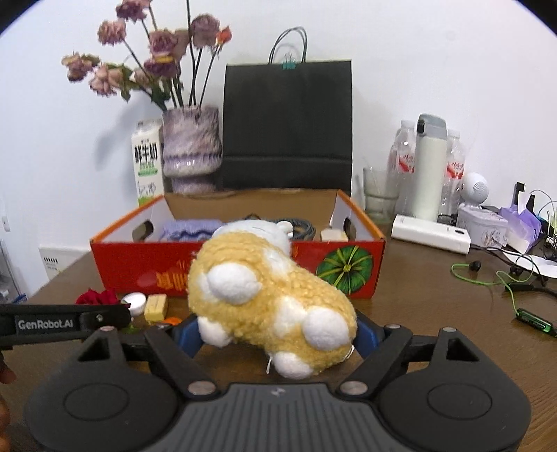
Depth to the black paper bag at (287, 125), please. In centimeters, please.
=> 45.9 cm
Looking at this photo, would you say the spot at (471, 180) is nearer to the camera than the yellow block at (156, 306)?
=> no
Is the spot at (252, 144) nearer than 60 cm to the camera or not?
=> yes
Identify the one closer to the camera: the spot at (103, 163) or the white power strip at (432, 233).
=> the white power strip at (432, 233)
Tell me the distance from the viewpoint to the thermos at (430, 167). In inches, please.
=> 16.4 in
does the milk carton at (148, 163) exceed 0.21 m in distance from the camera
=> yes
